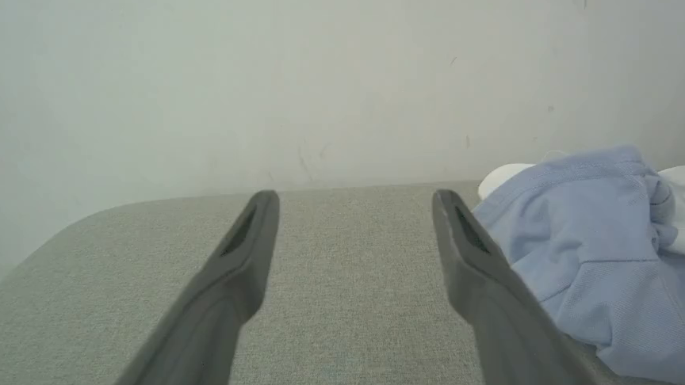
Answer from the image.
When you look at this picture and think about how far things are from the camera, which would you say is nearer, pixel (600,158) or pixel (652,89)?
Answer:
Pixel (600,158)
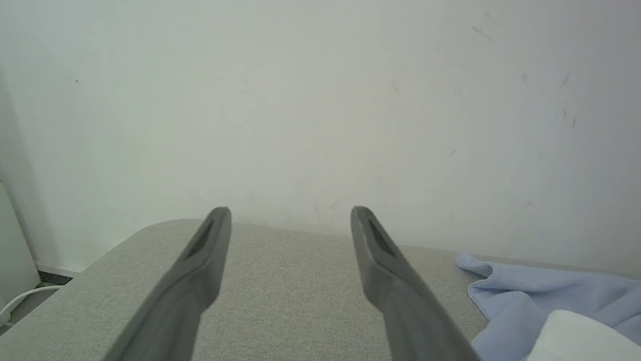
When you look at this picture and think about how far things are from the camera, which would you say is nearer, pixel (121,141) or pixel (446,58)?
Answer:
Pixel (446,58)
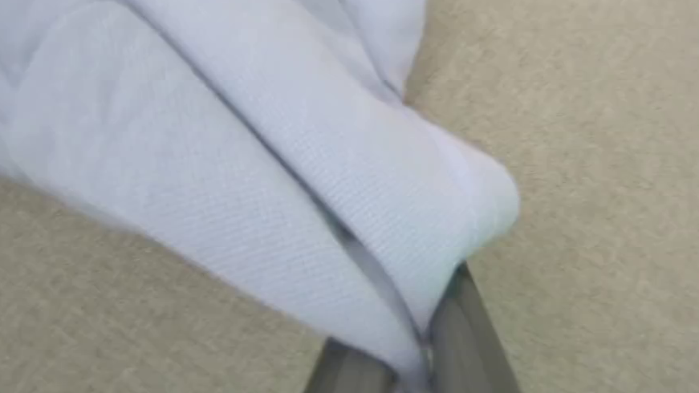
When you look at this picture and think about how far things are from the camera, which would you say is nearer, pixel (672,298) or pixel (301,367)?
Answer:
Pixel (301,367)
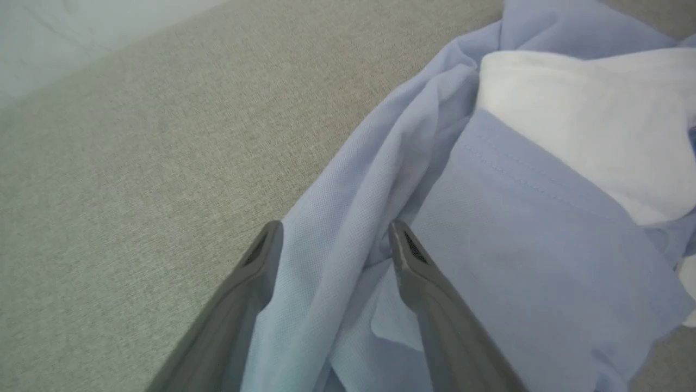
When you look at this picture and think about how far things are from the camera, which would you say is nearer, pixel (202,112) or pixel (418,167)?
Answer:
Pixel (418,167)
